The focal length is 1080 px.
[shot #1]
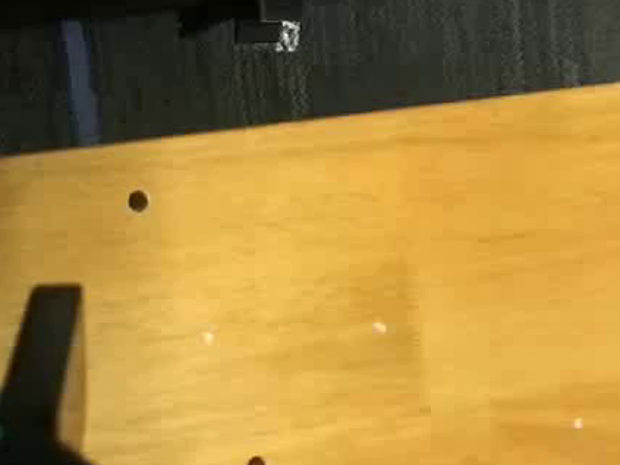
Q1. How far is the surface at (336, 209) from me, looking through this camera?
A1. 52 cm or so.

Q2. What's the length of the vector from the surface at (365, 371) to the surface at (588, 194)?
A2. About 15 cm apart.

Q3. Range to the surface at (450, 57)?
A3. I'd estimate 142 cm.

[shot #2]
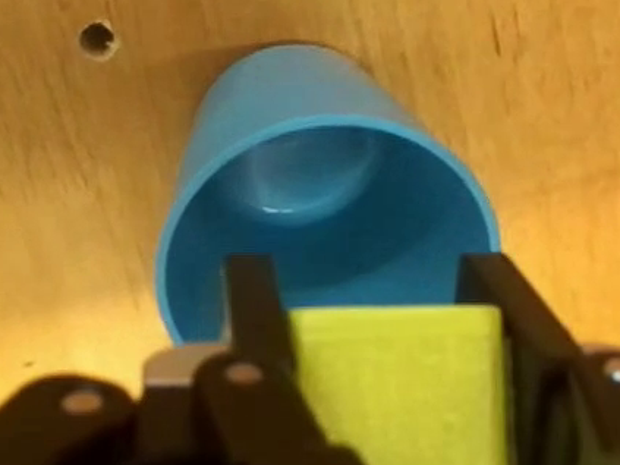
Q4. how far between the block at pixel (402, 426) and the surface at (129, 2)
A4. About 20 cm apart.

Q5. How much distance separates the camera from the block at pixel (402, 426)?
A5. Depth: 15 cm.

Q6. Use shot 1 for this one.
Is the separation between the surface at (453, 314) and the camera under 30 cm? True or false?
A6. false

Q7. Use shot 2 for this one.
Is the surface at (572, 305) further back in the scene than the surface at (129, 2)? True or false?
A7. true

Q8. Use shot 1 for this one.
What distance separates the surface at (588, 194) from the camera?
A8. The depth is 56 cm.

